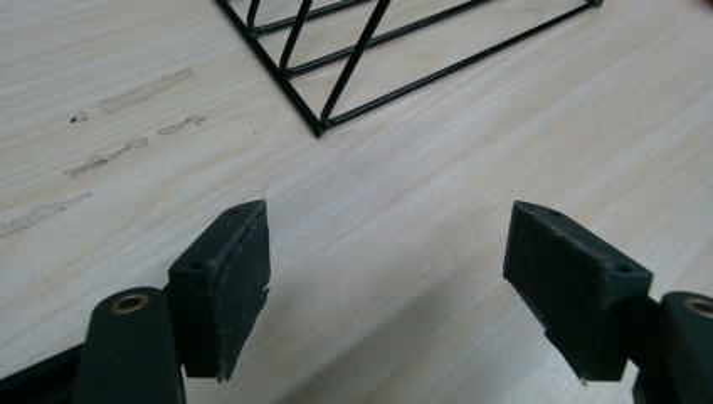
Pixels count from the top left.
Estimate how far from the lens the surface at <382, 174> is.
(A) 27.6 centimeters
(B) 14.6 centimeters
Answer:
(B)
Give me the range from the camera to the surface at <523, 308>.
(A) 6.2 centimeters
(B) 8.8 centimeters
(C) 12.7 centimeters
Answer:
(C)
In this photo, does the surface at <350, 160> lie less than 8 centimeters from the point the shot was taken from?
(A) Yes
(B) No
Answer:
(B)
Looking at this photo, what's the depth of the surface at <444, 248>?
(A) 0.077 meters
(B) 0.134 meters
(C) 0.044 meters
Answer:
(B)
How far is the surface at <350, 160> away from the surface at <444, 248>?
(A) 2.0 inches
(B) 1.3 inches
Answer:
(A)
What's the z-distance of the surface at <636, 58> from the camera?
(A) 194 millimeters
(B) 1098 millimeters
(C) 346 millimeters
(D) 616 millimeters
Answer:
(A)
